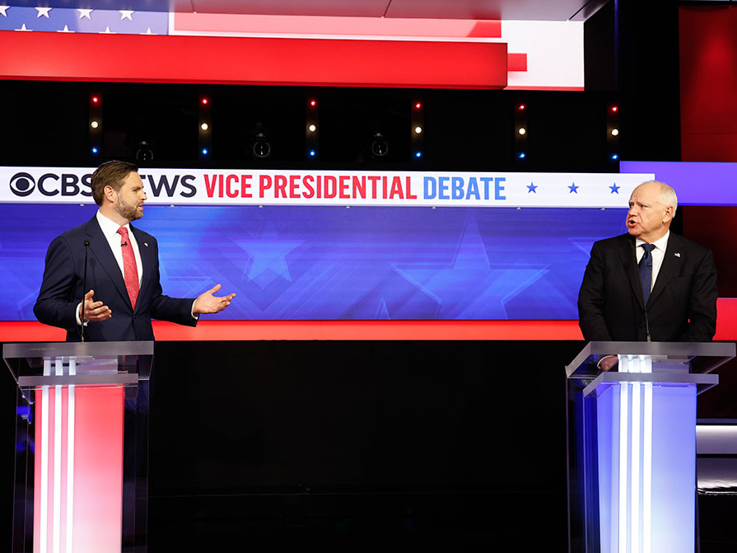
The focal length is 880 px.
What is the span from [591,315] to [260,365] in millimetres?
1951

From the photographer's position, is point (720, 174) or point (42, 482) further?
point (720, 174)

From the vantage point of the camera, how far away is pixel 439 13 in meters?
5.39

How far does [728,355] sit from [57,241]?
2.05 meters

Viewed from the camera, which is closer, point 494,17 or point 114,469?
point 114,469

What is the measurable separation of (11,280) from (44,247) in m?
0.26

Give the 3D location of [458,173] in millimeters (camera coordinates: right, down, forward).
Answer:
(507, -582, 4979)

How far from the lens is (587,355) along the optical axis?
226 centimetres

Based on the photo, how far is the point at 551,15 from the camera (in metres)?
5.46

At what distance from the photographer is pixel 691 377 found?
2.27 metres

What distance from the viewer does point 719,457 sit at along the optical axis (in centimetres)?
552

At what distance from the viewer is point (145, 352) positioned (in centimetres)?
219

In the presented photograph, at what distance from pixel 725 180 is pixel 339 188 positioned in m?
2.35

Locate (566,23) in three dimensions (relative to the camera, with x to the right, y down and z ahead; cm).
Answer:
(127, -162, 565)

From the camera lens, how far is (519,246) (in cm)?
515

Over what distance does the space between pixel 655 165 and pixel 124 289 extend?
11.6 feet

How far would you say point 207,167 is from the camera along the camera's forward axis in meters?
4.86

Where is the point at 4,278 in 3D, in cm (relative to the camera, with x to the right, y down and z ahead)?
(-202, 1, 484)

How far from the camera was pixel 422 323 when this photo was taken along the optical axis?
512 centimetres

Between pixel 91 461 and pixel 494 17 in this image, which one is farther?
pixel 494 17

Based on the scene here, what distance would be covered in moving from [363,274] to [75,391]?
2976 millimetres
